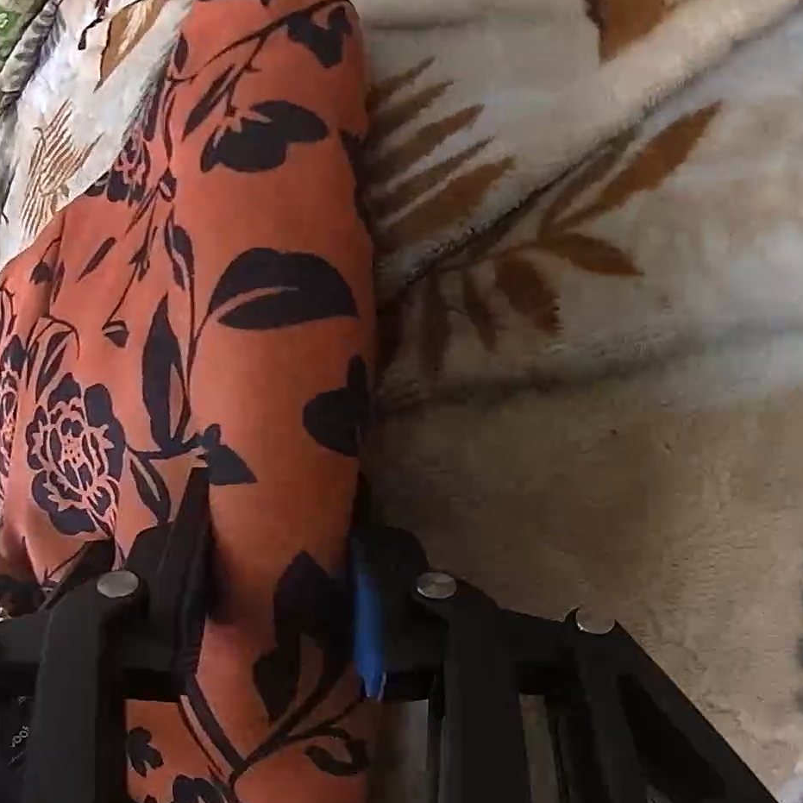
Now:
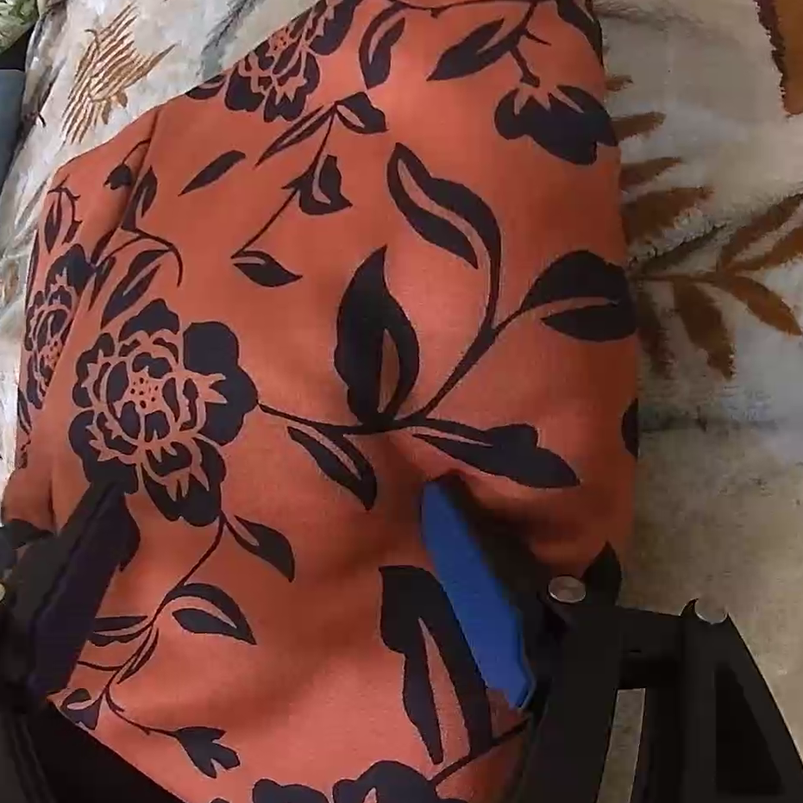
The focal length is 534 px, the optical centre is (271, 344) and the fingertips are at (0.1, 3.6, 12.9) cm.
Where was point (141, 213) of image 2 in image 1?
[52, 301]
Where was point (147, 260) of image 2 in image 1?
[57, 340]
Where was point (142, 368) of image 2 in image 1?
[67, 431]
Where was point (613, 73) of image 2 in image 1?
[437, 81]
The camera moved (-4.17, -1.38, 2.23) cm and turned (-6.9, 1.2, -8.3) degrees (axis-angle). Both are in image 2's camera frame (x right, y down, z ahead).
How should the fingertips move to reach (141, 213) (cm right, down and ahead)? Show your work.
Match in image 1: (52, 301)
Lens distortion: too large to triangulate
Estimated depth ~ 19.0 cm
Right of the camera ~ -4.8 cm
Down from the camera ~ -4.9 cm
From the fingertips = (right, down, depth) - fingertips = (-4.8, -4.9, 19.0) - (0.1, 3.6, 12.9) = (-4.9, -8.5, 6.1) cm
Between the fingers? no
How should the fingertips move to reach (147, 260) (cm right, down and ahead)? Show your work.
Match in image 1: (57, 340)
Lens distortion: too large to triangulate
Estimated depth ~ 17.7 cm
Right of the camera = (x - centre x) * depth / focal length = (147 - 271) * 17.7 / 534 = -4.1 cm
Down from the camera = (y - centre y) * depth / focal length = (260 - 344) * 17.7 / 534 = -2.8 cm
From the fingertips = (right, down, depth) - fingertips = (-4.1, -2.8, 17.7) - (0.1, 3.6, 12.9) = (-4.2, -6.4, 4.8) cm
Between the fingers? no
